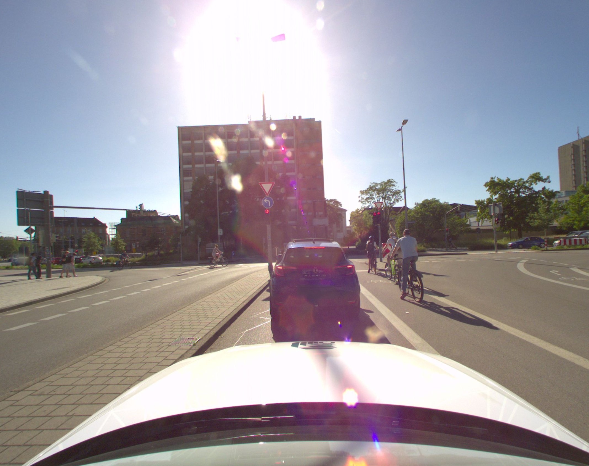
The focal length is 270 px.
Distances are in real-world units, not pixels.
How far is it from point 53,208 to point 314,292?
24.0 metres

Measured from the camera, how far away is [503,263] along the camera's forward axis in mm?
13310

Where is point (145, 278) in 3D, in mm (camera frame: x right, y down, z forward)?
(-8200, 2507, 15266)

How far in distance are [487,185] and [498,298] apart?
53.7 m

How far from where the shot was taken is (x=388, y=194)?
63063 mm

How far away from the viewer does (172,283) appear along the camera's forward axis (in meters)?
11.9

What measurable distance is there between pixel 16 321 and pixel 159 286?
4510 millimetres

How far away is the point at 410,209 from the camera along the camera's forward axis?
1779 inches

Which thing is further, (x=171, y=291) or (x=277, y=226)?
(x=277, y=226)

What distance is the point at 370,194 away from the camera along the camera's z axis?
6965 centimetres

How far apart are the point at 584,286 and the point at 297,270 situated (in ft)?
29.6

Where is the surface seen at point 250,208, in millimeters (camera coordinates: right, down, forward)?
(-8083, -4478, 51119)

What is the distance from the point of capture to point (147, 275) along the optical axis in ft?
55.7

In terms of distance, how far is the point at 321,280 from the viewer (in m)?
4.93

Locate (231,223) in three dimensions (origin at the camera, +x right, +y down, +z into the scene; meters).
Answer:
(-11.41, -1.60, 50.09)

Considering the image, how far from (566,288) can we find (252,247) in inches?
2349

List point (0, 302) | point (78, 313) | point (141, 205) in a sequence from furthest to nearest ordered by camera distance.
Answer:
point (141, 205)
point (0, 302)
point (78, 313)

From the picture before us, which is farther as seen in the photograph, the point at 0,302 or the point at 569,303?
the point at 0,302

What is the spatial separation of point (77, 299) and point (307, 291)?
8.77 metres

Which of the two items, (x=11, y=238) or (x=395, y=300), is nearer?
(x=395, y=300)

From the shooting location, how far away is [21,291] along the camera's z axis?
41.6ft

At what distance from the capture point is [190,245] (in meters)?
68.8

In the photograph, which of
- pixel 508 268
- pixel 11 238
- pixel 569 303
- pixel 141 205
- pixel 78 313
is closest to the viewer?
pixel 569 303
